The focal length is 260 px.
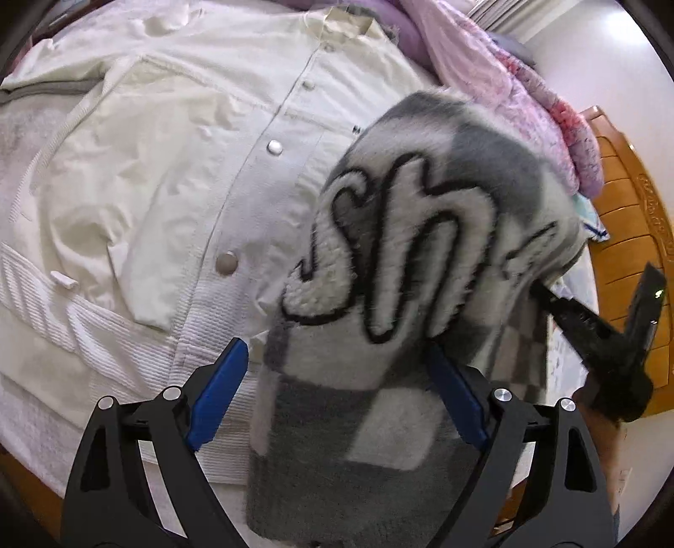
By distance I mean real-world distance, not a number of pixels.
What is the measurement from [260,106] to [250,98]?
0.053 feet

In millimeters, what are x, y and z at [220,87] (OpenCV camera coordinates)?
(-117, -188, 193)

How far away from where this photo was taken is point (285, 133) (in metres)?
0.213

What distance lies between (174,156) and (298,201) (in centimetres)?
11.1

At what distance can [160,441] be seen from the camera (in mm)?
46

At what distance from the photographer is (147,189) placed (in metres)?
0.148

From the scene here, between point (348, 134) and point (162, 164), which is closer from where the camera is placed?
point (162, 164)

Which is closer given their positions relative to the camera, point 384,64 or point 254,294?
point 254,294

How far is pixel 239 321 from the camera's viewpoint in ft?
0.525

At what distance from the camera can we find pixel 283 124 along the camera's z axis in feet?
0.704

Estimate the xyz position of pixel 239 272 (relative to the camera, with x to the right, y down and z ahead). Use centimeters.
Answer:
(-6.5, -0.1, 16.8)

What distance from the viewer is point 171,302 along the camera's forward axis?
0.142 metres

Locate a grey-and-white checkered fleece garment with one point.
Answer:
[392, 236]

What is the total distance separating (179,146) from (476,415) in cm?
24.8

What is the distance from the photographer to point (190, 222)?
16.0cm

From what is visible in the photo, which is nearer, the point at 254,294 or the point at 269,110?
the point at 254,294

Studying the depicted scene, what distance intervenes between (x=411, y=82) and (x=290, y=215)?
1.105ft

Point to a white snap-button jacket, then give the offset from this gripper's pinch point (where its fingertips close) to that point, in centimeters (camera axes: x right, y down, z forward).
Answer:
(177, 160), offset (-12.4, -12.3, 3.2)

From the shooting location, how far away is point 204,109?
0.590 ft
